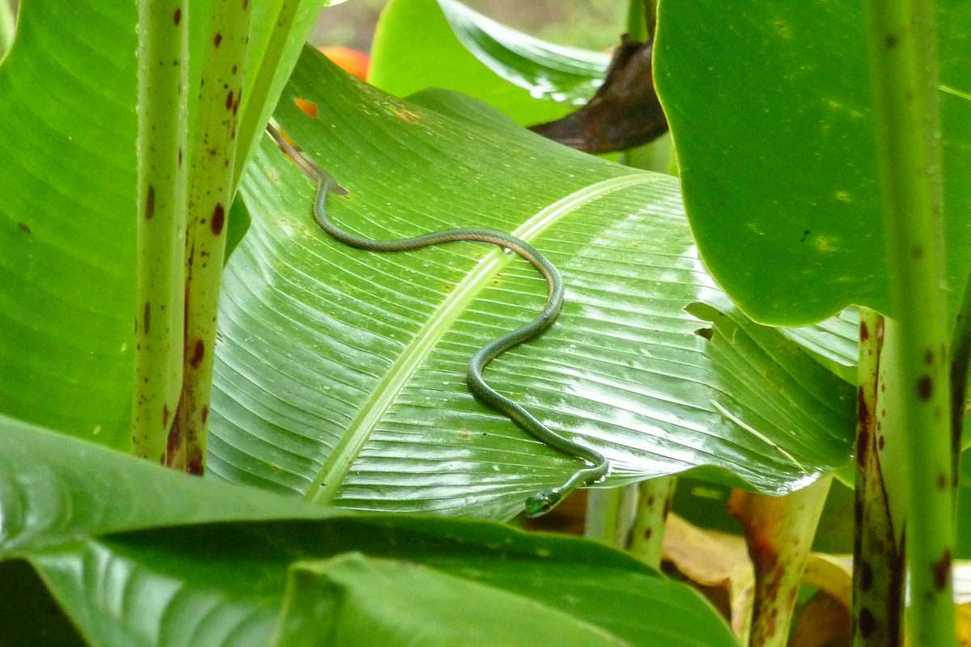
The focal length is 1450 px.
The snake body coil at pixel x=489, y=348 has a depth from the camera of 42.4 inches.
